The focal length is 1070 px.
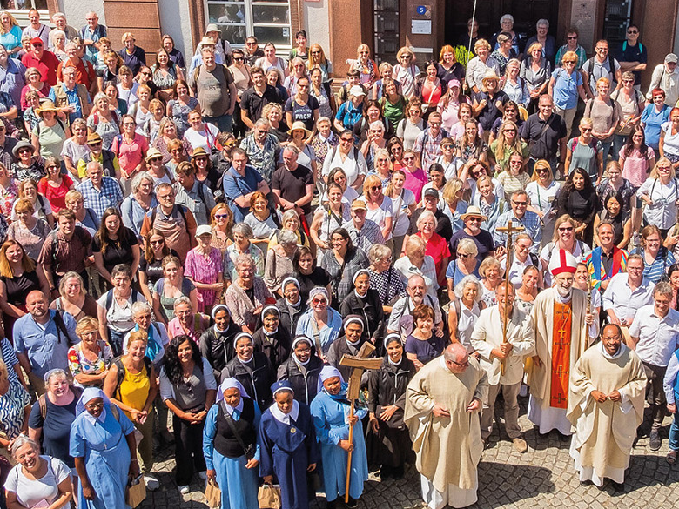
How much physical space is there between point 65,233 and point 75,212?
35cm

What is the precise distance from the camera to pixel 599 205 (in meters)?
10.0

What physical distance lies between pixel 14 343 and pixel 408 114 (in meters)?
5.59

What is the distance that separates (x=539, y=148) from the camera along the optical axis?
37.7ft

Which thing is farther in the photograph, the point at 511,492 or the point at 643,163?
the point at 643,163

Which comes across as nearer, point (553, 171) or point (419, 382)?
point (419, 382)

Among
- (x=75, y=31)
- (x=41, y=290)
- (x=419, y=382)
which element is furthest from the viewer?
(x=75, y=31)

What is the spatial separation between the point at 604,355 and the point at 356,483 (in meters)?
1.95

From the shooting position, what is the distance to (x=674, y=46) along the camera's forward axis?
15366mm

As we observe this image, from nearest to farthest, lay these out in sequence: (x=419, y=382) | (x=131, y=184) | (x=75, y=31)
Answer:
(x=419, y=382) → (x=131, y=184) → (x=75, y=31)

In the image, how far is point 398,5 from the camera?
16.0 metres

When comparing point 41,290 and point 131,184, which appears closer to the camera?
point 41,290

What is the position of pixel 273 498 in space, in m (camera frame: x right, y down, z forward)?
(-0.42, 1.61, 7.16)

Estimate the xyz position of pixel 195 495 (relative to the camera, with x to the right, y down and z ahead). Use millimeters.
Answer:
(-1018, 1730, 7860)

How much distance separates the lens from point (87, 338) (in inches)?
290

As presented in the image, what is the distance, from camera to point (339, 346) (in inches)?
294

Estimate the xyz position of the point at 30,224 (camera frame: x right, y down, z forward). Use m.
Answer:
(-2.52, -0.24, 9.24)

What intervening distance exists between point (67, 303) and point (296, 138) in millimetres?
3539

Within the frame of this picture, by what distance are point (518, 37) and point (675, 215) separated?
629 centimetres

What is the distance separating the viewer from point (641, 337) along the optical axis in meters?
7.83

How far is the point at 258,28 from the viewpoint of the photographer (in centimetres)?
1702

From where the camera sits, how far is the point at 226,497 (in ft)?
23.7

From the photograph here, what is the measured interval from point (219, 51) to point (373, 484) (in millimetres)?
8374
